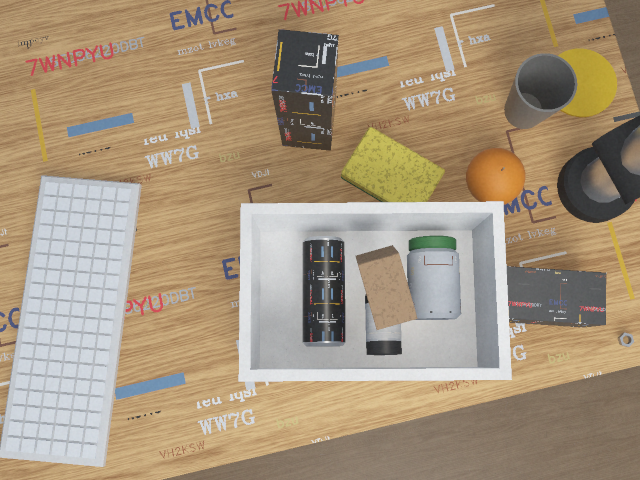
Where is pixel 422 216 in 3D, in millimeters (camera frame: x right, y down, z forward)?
(120, -27, 839)

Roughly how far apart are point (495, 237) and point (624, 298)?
0.765 ft

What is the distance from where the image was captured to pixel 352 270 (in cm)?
92.7

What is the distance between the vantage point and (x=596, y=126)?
0.959 m

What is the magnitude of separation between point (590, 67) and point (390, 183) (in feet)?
1.052

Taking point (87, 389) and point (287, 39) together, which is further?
point (87, 389)

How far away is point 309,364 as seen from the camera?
2.979 feet

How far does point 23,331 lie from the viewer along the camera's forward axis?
2.963 ft

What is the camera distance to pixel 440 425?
181.1 centimetres

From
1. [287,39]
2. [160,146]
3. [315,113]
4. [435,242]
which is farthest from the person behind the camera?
[160,146]

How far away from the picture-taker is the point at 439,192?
3.102 feet

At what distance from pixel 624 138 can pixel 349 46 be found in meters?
0.385

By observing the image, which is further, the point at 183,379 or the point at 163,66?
the point at 163,66

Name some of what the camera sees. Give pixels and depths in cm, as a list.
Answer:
- box [386,287]: 77.8 cm
- keyboard [71,322]: 90.4 cm

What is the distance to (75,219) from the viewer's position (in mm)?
926

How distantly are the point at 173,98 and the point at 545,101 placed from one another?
19.49 inches

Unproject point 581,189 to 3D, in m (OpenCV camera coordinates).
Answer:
(0.331, -0.064, 0.909)

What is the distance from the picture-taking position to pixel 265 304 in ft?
3.020
